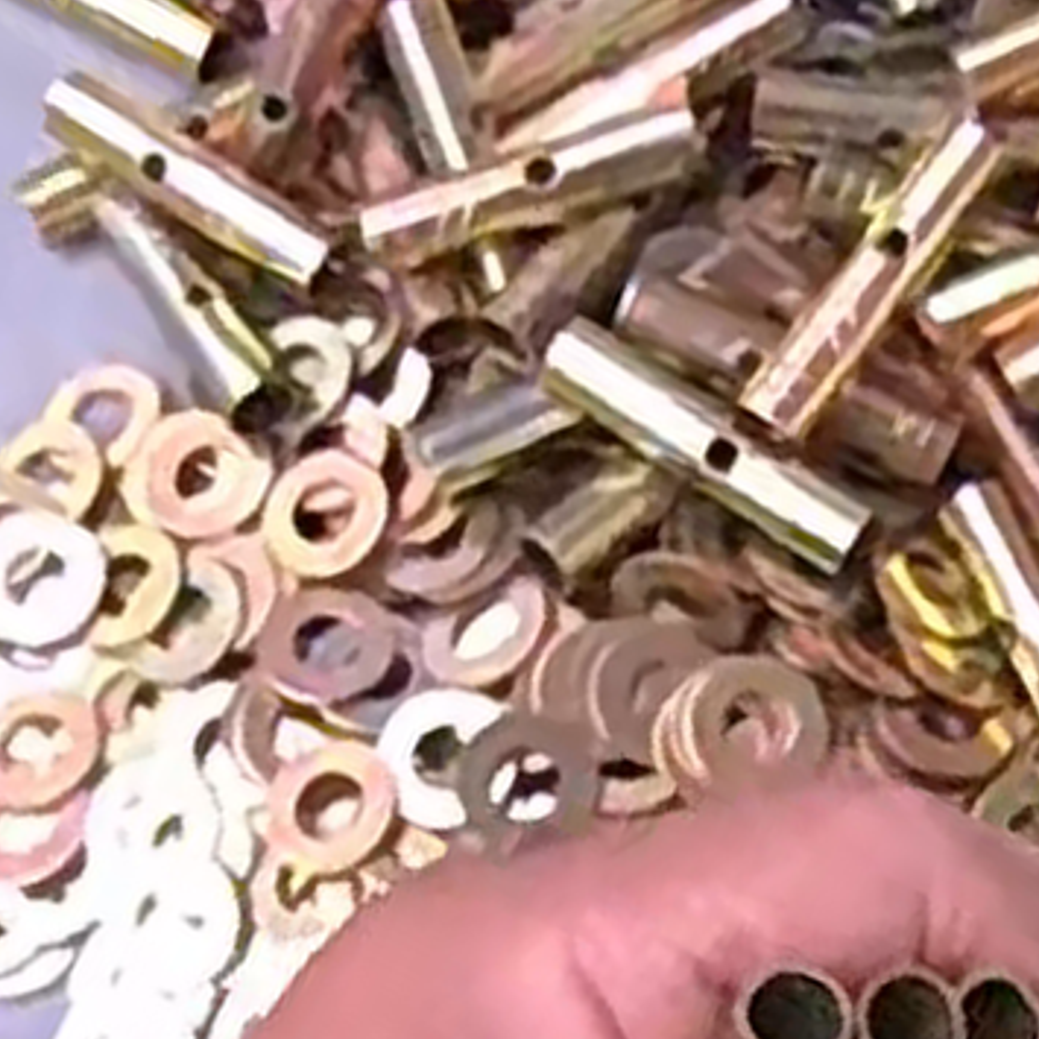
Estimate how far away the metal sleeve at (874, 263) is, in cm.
27.1
